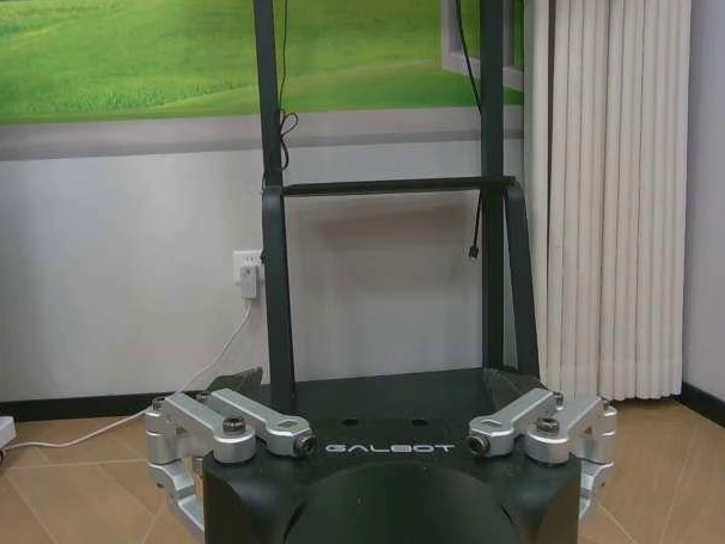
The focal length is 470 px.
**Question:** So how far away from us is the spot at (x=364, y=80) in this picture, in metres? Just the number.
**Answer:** 1.167

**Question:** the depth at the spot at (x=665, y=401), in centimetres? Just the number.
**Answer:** 123.0

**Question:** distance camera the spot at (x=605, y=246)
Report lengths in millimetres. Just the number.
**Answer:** 1128

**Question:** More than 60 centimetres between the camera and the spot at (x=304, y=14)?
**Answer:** yes

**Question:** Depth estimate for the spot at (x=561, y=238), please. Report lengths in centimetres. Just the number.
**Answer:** 111.5

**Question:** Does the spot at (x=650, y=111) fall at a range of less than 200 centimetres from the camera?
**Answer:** yes

